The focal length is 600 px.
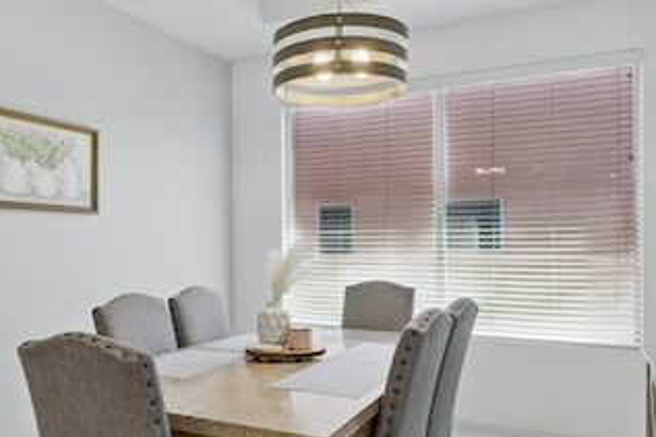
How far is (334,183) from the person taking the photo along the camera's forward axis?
180 inches

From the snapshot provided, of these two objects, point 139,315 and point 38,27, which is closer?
point 139,315

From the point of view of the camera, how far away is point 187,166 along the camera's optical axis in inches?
170

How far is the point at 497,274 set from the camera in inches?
159

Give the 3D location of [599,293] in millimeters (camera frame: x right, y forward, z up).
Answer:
(1618, 3823, -467)

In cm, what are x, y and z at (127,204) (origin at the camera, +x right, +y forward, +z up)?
(-129, 372, 9)

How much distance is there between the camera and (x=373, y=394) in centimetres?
194

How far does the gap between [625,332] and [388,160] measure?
6.07 feet

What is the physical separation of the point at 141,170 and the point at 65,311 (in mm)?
1087

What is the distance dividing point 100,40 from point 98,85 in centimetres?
27

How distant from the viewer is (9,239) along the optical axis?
114 inches

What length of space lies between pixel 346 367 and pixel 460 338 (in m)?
0.45

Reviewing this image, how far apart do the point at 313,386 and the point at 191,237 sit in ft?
8.23

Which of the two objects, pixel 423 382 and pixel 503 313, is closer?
pixel 423 382

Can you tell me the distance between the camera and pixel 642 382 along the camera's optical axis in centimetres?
366

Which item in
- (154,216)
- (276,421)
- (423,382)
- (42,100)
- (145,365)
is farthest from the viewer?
(154,216)

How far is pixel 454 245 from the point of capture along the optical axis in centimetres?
415

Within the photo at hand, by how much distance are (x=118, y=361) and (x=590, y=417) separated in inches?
127

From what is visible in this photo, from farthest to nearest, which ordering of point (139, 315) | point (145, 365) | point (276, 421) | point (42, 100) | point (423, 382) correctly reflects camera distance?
point (42, 100)
point (139, 315)
point (423, 382)
point (276, 421)
point (145, 365)

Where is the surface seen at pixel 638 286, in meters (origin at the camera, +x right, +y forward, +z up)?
(1.80, 3.73, -0.42)

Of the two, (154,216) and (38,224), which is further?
(154,216)

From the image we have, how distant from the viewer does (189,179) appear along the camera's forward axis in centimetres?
433

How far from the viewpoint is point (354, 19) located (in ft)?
7.23
